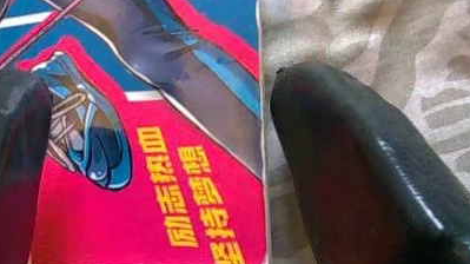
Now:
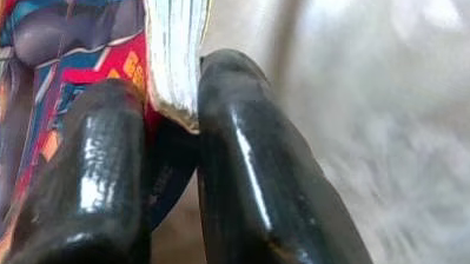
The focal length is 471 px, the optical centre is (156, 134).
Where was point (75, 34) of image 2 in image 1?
moved
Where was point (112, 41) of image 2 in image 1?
moved
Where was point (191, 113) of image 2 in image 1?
moved
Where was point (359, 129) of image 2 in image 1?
out of view
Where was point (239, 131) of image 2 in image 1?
moved
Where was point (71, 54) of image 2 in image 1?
moved
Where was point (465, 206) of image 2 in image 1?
out of view
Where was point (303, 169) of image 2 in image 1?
on the gripper
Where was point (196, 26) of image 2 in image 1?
moved
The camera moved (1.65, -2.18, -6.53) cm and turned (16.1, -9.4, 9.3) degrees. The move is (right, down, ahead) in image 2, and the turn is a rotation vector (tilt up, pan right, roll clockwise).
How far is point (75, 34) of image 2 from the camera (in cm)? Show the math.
In image 1: it moved, so can't triangulate
Estimated depth ≈ 13.8 cm
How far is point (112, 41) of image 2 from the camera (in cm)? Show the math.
In image 1: it moved, so can't triangulate
Estimated depth ≈ 11.5 cm
